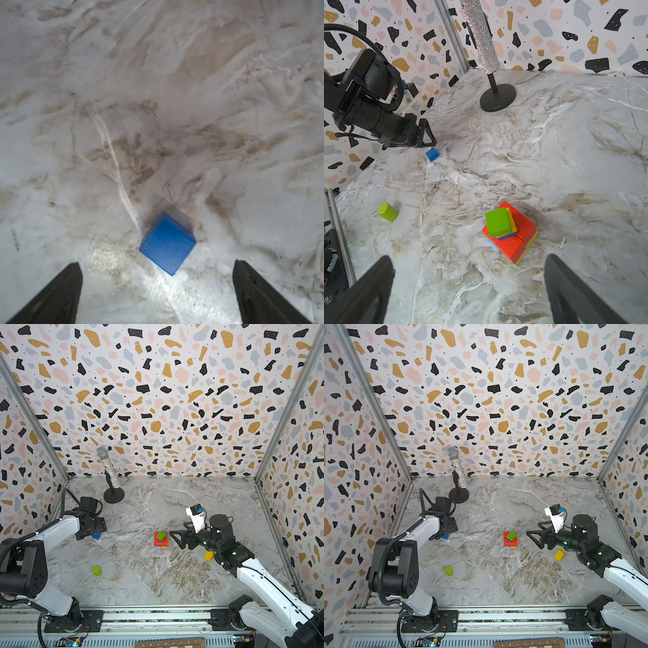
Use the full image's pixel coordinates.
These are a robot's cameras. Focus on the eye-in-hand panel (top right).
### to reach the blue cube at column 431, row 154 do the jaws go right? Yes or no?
No.

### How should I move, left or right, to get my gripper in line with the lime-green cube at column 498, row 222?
Right.

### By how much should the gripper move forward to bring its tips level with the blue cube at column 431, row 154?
40.7 cm.

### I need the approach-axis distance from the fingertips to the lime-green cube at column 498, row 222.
11.8 cm.

